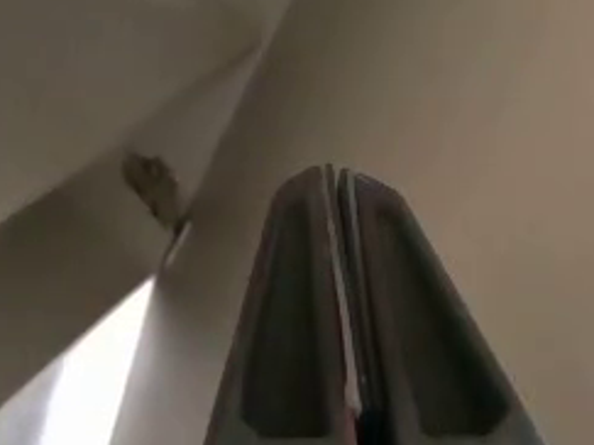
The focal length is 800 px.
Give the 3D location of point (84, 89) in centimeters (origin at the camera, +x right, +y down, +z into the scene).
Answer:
(-11.3, -7.1, 42.4)

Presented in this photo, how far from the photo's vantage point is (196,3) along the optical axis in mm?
513

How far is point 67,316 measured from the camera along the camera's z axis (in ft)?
2.11

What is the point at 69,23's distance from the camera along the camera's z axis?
45.2cm

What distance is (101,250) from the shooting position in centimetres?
69.1

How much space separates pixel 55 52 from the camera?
432mm

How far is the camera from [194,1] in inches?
20.17

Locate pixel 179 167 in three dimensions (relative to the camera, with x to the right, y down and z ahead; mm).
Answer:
(-89, -41, 603)

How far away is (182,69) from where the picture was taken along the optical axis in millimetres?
467

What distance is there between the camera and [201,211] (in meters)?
0.56

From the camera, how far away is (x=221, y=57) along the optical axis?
1.611 feet
